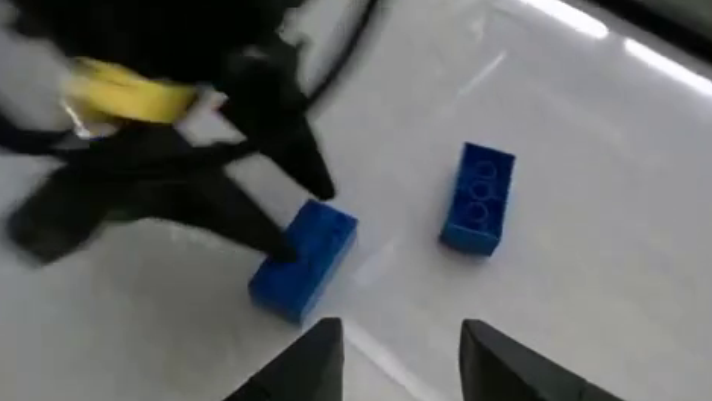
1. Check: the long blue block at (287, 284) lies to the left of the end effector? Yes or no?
yes
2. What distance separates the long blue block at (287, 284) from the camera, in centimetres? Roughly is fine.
26
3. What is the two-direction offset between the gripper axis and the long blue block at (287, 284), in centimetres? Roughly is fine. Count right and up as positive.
-5, -5
